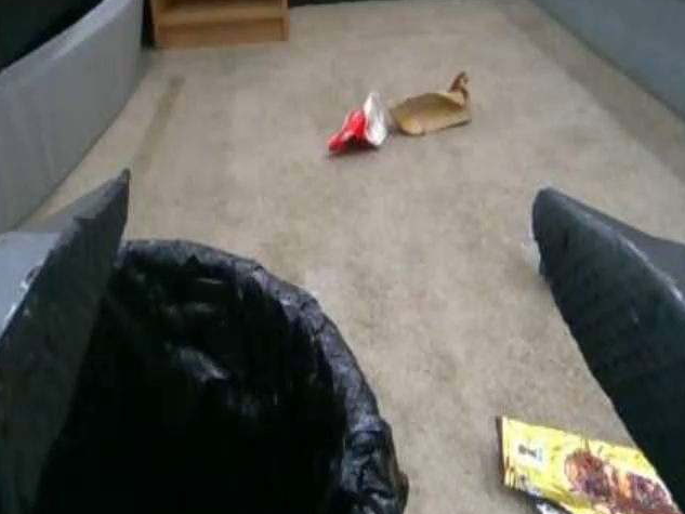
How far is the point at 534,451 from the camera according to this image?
1.818ft

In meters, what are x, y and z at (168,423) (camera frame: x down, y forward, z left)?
(0.083, 0.349, 0.116)

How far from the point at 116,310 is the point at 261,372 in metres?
0.097

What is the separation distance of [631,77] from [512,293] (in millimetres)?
755

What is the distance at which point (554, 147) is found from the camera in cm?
103.9

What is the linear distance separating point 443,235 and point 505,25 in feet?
3.106

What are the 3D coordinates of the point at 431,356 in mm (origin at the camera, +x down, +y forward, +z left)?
(89, 664, -106)

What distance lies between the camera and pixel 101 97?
106.8cm

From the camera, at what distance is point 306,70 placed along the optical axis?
1.358 meters

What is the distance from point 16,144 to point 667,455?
943 mm

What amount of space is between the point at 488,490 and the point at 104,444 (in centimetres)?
36.6

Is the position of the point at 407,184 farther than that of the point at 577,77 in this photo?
No

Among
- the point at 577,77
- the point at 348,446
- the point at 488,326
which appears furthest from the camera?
the point at 577,77

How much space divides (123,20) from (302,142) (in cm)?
48.4

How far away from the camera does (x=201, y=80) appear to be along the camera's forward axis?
51.98 inches

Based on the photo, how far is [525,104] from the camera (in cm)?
118.0

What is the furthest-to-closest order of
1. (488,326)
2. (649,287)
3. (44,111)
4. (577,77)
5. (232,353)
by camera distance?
(577,77) > (44,111) > (488,326) > (232,353) > (649,287)

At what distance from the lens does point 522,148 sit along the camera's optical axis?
104.1 cm

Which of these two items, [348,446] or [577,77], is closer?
[348,446]

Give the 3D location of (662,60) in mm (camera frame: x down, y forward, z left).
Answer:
(-308, 1135, -659)

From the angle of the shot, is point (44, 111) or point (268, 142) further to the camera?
point (268, 142)

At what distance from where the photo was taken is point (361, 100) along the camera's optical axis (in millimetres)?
1214

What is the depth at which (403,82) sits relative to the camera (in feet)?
4.218
